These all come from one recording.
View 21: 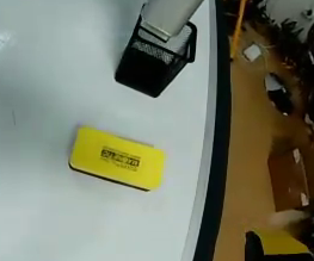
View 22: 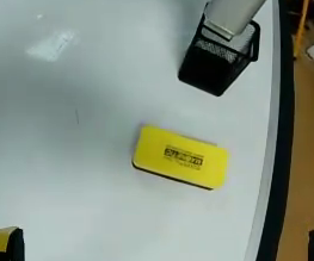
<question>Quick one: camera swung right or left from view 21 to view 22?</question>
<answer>left</answer>
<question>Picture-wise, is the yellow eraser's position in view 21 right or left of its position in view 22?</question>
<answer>left</answer>
